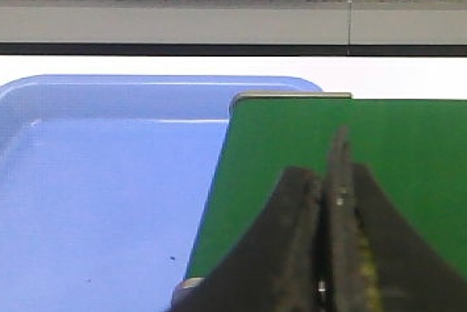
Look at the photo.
**The gripper needs to line up with the blue tray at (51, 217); what side-to-side move does that take, in cm?**
17.0 cm left

**I need the approach-axis distance from the fingertips to the blue tray. In cm, please.**
26.2 cm

